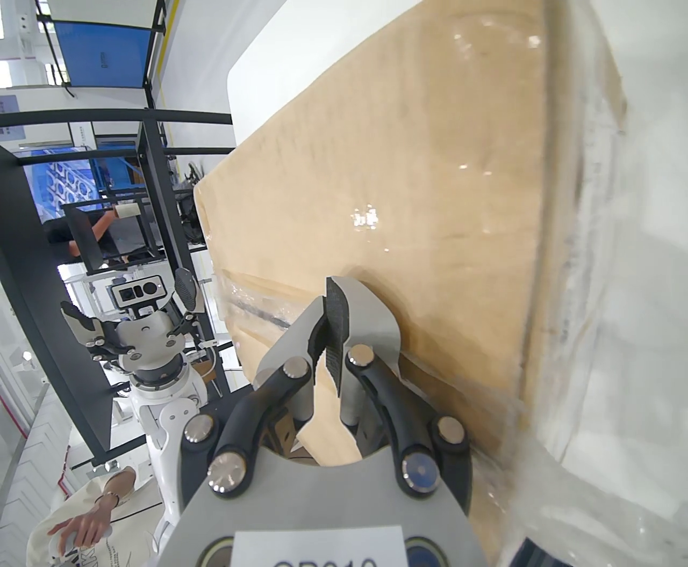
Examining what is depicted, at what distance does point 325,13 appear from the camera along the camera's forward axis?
0.901 ft

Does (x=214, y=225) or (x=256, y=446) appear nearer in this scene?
(x=256, y=446)

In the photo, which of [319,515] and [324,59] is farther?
[324,59]

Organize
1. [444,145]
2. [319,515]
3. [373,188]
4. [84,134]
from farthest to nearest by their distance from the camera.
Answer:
1. [84,134]
2. [373,188]
3. [444,145]
4. [319,515]

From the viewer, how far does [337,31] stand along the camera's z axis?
27.0cm

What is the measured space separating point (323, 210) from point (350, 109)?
45mm

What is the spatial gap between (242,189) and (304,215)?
8.0 centimetres

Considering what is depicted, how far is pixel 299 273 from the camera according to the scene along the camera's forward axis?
0.539 feet

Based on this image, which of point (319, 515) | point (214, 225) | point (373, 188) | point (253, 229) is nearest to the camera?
point (319, 515)

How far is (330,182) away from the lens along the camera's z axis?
0.114 metres

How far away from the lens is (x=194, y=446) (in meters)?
0.064

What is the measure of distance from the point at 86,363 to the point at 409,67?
0.955 m

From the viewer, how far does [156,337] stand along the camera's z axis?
30.2cm

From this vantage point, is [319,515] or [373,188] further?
[373,188]

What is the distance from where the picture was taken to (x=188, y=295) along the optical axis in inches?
11.69

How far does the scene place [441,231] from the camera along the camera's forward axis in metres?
0.081

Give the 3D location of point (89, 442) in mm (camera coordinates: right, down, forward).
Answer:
(-562, 365, 544)

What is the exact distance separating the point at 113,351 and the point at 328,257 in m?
0.282

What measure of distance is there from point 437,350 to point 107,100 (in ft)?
10.737

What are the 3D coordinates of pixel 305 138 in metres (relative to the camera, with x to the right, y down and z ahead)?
(-0.015, -0.064, 0.115)

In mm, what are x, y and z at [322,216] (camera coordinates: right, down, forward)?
(-8, -31, 128)

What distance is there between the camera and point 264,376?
0.086 metres
